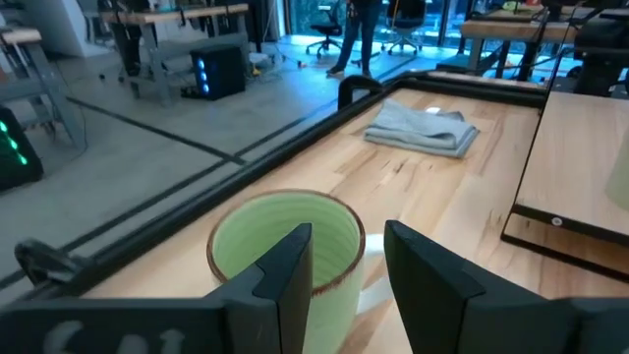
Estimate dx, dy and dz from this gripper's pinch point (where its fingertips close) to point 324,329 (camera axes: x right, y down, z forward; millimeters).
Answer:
(-6, 58, 54)

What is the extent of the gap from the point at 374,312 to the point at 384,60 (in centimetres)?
471.9

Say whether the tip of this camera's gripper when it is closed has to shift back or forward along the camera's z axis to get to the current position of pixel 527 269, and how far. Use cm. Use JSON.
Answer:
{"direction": "forward", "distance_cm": 17.6}

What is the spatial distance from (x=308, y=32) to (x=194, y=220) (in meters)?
5.682

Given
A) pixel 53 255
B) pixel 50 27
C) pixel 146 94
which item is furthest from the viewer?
pixel 50 27

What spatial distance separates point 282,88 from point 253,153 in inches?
64.51

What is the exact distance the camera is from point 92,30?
14.044ft

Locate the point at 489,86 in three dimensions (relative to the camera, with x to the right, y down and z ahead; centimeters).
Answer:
(38.4, -21.0, 70.4)

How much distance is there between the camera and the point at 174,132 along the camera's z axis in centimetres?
276.0

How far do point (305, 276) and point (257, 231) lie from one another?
13.5 centimetres

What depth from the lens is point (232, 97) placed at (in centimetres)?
351.6

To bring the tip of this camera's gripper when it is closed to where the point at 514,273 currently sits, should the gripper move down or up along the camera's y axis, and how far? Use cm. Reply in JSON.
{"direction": "down", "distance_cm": 6.5}

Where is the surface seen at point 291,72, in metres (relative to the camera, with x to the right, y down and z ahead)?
(-0.361, -1.478, 4.350)

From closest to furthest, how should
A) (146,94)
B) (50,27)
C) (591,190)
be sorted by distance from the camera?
(591,190)
(146,94)
(50,27)

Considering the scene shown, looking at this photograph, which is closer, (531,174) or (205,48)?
(531,174)

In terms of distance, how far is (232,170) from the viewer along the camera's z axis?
215.1 centimetres

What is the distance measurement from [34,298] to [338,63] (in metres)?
4.239

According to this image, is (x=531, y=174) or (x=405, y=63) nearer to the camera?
(x=531, y=174)

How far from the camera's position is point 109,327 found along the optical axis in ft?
0.116

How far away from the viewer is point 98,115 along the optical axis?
3164 mm

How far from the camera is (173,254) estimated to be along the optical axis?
0.317m

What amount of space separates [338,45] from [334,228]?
209.67 inches

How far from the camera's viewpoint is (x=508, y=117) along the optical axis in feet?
1.942

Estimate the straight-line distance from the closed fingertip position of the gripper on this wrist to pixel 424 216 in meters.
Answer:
0.268

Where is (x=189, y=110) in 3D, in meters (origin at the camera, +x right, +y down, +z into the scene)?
(-1.305, -0.707, 3.217)

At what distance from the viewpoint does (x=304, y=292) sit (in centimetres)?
8.4
